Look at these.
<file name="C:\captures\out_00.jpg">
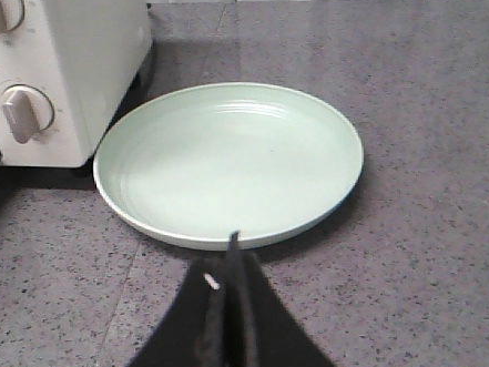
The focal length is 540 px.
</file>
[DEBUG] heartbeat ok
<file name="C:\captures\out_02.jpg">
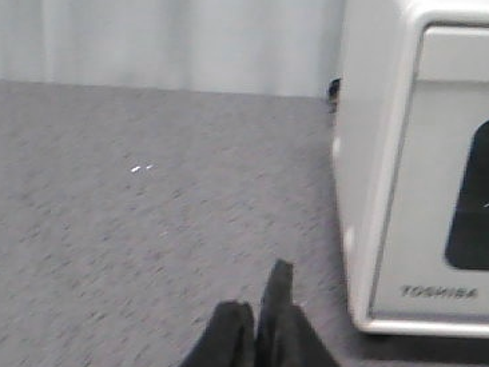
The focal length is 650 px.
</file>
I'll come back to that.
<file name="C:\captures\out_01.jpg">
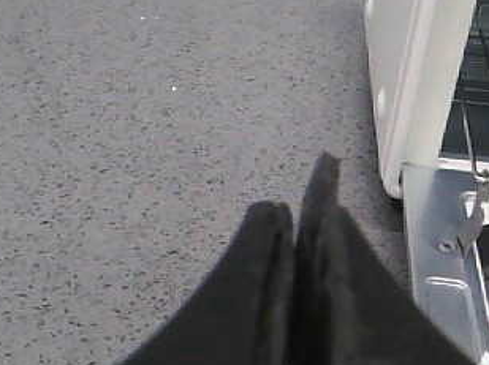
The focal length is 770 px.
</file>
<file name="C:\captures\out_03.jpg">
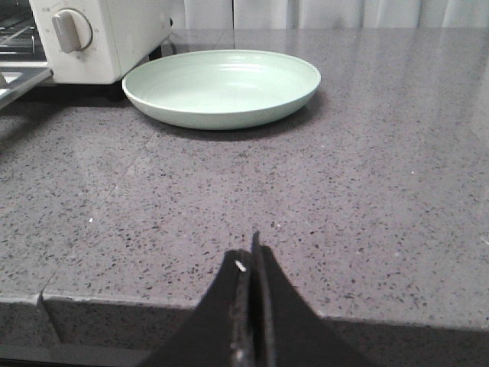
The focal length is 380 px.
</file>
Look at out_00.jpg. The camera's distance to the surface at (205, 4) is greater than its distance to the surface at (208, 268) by 593 mm.
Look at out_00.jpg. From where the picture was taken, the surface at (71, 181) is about 422 mm away.
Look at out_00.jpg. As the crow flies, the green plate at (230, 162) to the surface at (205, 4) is 351 mm.
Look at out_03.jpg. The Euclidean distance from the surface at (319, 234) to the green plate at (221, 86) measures 256 mm.
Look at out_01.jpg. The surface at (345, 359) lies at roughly 79 mm from the camera.
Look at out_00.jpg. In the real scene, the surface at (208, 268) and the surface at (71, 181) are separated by 339 mm, point to point.
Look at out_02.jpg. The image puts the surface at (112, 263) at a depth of 450 mm.
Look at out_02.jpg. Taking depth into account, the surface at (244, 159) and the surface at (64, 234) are 178 mm apart.
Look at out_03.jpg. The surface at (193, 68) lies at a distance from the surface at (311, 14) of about 340 mm.
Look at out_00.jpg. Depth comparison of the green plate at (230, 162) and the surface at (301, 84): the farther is the surface at (301, 84).
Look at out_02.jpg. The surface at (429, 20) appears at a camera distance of 280 mm.
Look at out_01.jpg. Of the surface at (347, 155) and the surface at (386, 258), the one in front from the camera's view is the surface at (386, 258).
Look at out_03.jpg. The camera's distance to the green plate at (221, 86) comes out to 424 mm.
